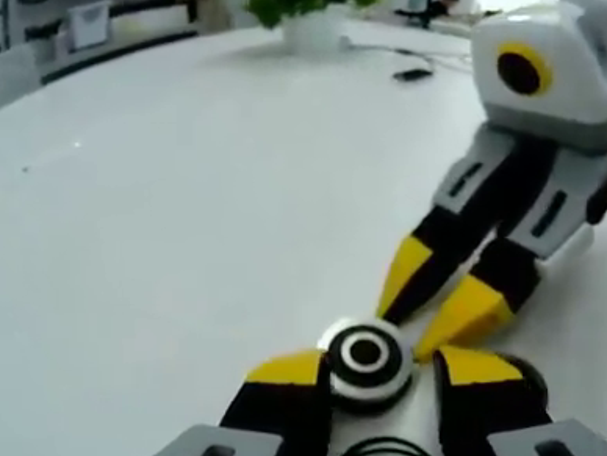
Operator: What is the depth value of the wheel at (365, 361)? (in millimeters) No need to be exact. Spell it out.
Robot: one hundred twenty-nine millimetres
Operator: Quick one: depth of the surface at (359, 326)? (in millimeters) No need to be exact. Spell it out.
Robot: one hundred forty-three millimetres
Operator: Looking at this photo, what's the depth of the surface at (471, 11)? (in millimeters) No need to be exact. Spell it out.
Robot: three thousand four hundred thirty-one millimetres
